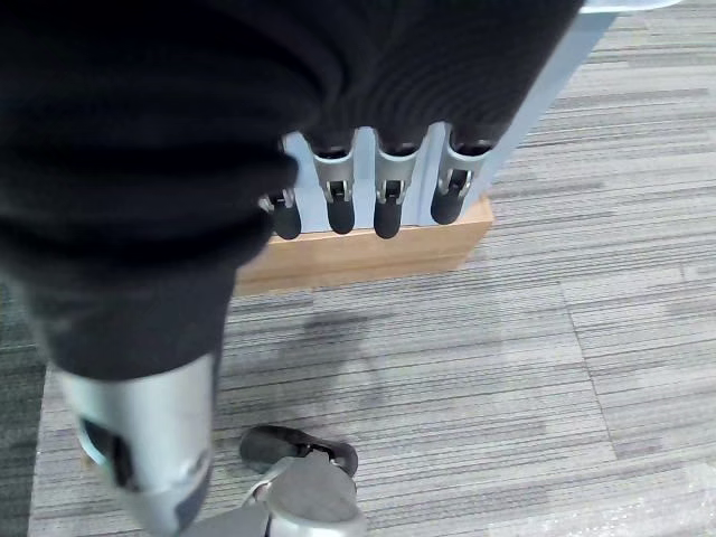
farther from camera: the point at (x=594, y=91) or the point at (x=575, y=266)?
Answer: The point at (x=594, y=91)
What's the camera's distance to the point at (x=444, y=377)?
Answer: 572 millimeters
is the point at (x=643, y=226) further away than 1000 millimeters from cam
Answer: No
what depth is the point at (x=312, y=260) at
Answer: 537 millimeters
